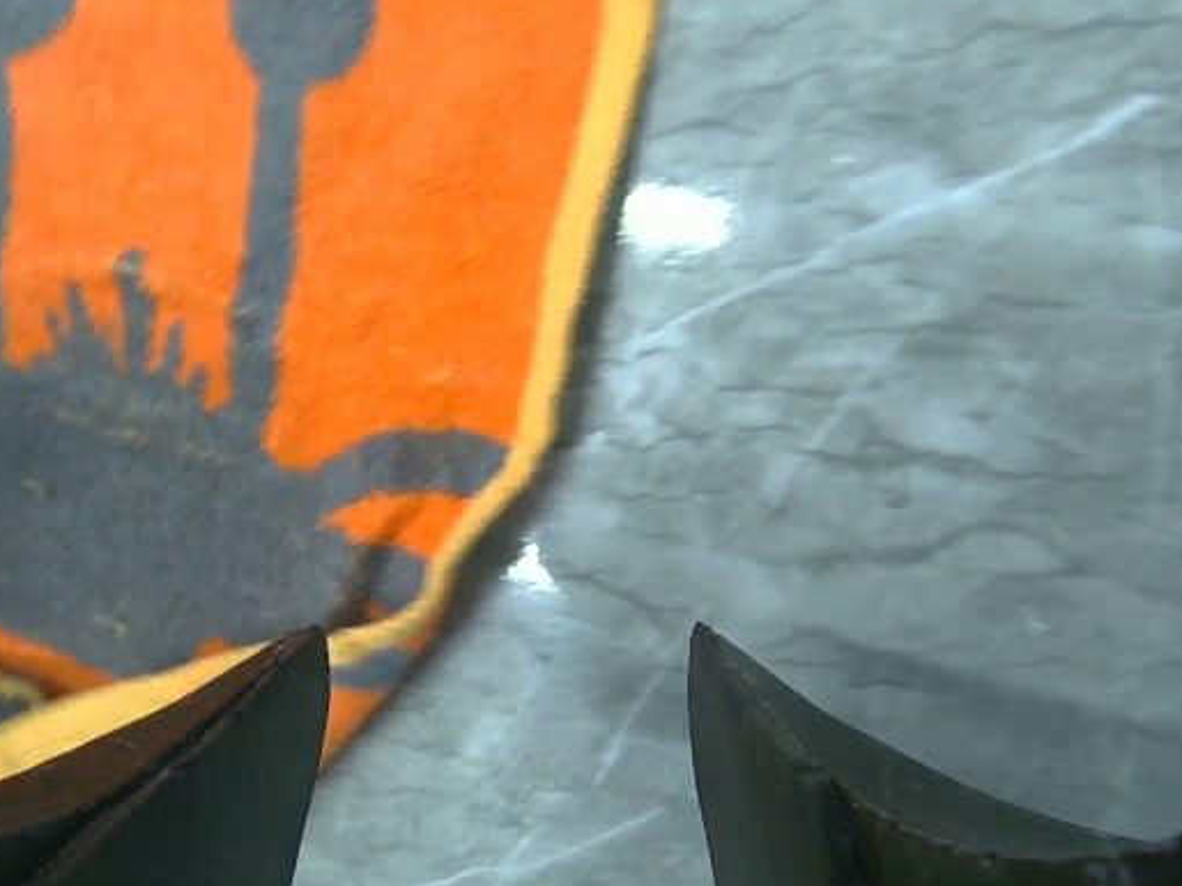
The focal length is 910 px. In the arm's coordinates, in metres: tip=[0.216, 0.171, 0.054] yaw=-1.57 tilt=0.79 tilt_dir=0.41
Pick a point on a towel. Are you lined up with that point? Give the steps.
Towel: at (182, 298)
Going straight down, the gripper lands at: (593, 596)
Error right in the picture ≈ -0.101 m
Error up in the picture ≈ 0.064 m
Picture right, in the arm's axes = (cos(yaw), sin(yaw)) = (cos(-1.57), sin(-1.57)) = (0.001, -1.000)
Picture up, in the arm's axes = (-sin(yaw), cos(yaw)) = (1.000, 0.001)
Move = error right · picture right + error up · picture up = -0.101 · (0.001, -1.000) + 0.064 · (1.000, 0.001) = (0.064, 0.101) m
Target = tip + move = (0.216, 0.171) + (0.064, 0.101) = (0.280, 0.272) m
Length of the move = √(0.064² + 0.101²) = 0.120 m
Lined up (within 0.02 m)? 0.120 ≥ 0.02, so no
